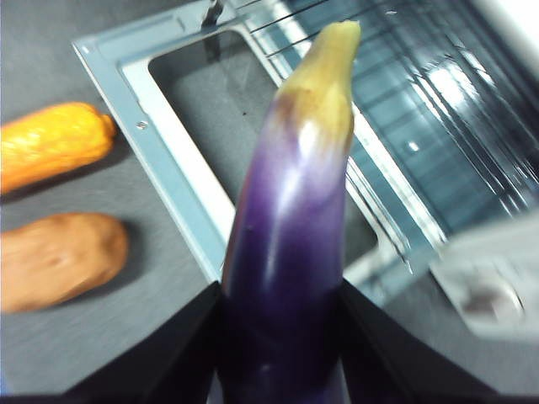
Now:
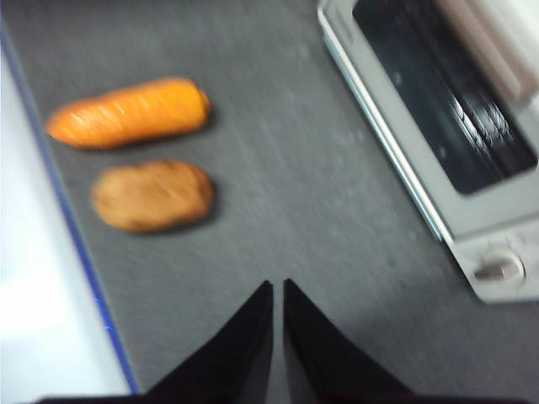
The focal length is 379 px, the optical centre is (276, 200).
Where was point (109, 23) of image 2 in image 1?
out of view
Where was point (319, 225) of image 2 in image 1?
hidden
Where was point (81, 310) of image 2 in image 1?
out of view
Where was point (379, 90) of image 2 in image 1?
hidden
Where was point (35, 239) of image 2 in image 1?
out of view
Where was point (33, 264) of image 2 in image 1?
out of view
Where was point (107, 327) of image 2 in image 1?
out of view
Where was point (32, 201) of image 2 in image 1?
out of view
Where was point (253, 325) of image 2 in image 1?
on the gripper
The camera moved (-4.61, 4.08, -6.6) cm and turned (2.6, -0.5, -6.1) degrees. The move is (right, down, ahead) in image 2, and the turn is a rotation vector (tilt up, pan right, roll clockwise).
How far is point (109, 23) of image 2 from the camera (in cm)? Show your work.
Match in image 1: out of view, so can't triangulate
Depth ≈ 39.7 cm
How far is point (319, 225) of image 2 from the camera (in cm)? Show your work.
Match in image 1: hidden, so can't triangulate
Depth ≈ 38.2 cm
